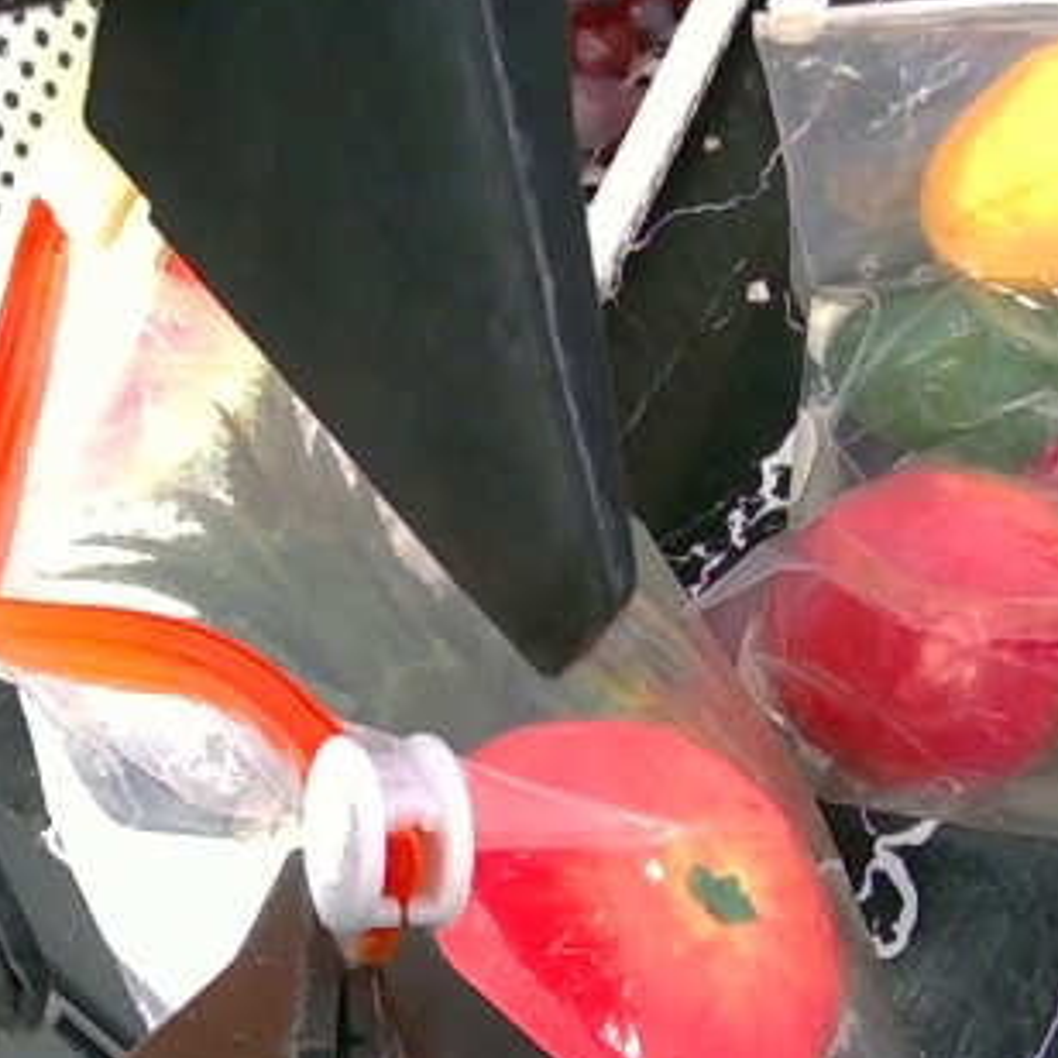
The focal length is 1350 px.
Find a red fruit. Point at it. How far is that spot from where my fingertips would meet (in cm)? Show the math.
Where the fingertips would meet: pixel (341, 884), depth ≈ 14.9 cm
Red fruit: pixel (942, 623), depth ≈ 27.7 cm
Ahead = object depth - fingertip depth = 27.7 - 14.9 = 12.8 cm
Right of the fingertips ≈ 12.3 cm
Down from the fingertips ≈ -3.7 cm
Straight-line distance = √(ahead² + right² + down²) = √(12.8² + 12.3² + (-3.7)²) = 18.1 cm
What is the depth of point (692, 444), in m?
0.383
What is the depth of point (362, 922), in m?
0.116
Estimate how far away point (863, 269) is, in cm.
35.3
